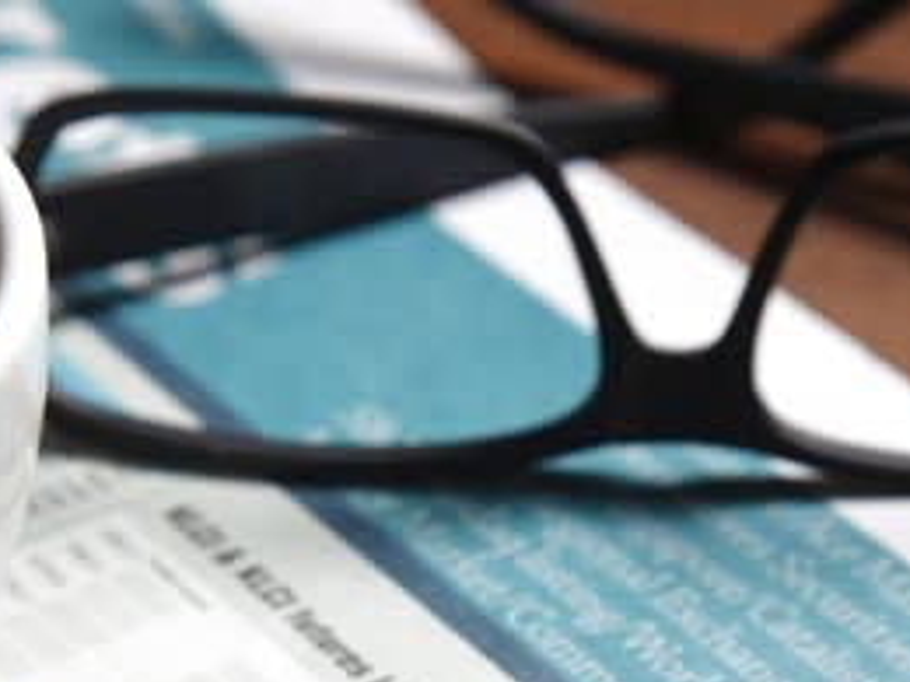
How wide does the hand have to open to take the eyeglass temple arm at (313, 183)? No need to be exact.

~10 mm

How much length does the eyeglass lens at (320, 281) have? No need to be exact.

~55 mm

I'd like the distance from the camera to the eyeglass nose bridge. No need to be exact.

~352 mm

